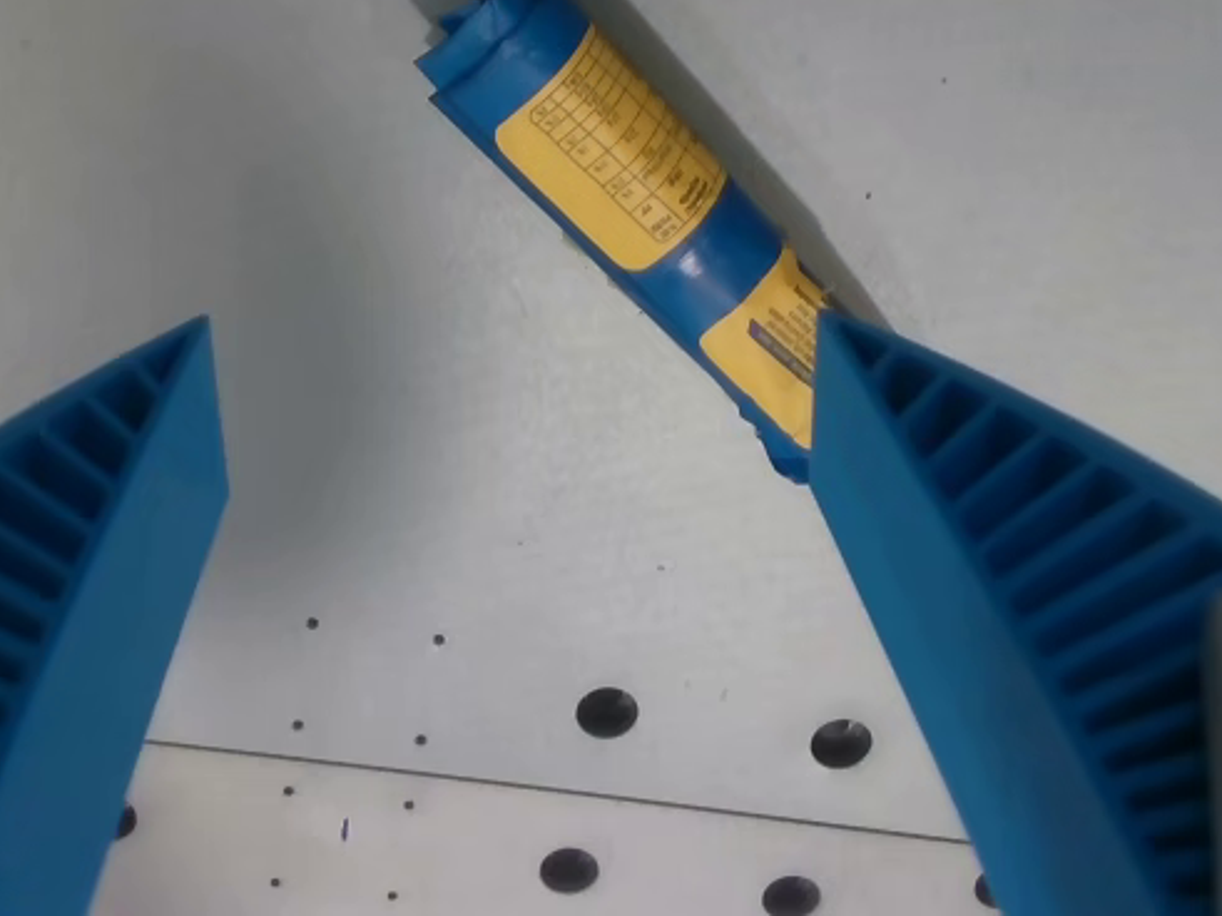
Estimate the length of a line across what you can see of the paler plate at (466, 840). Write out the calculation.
True size: about 21.2 cm
Edge pixels: (138, 830), (859, 830)
Size in pixels = 859 - 138 = 721 px
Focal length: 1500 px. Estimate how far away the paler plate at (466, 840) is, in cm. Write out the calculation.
Distance = focal length * true size / size in pixels = 1500 * 21.2 / 721 = 44.1 cm
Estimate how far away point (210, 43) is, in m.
0.347
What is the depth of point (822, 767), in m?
0.437
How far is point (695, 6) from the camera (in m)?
0.347
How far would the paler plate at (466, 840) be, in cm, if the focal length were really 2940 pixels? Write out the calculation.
Distance = focal length * true size / size in pixels = 2940 * 21.2 / 721 = 86.4 cm
